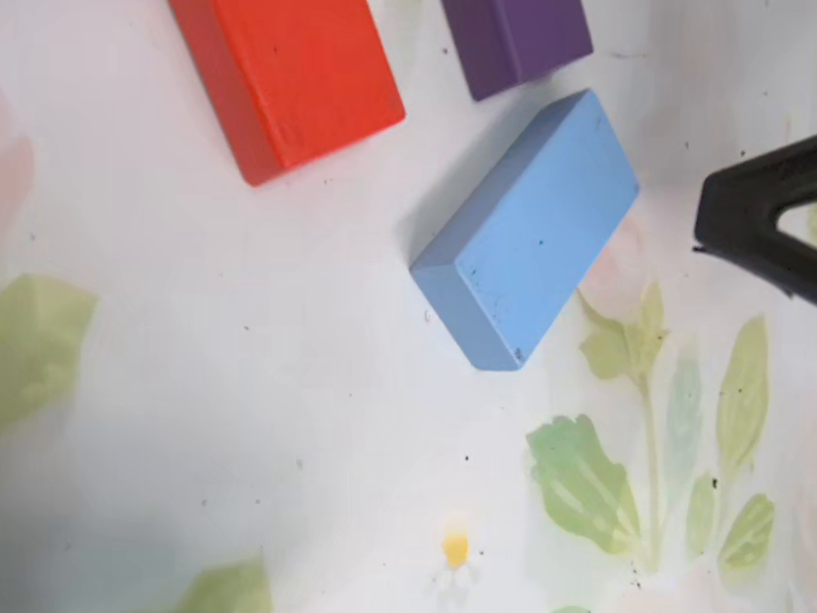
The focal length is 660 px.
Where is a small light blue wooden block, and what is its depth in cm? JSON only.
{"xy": [503, 267], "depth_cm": 14.0}
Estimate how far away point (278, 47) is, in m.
0.108
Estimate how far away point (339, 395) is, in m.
0.135
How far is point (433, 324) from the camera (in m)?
0.149
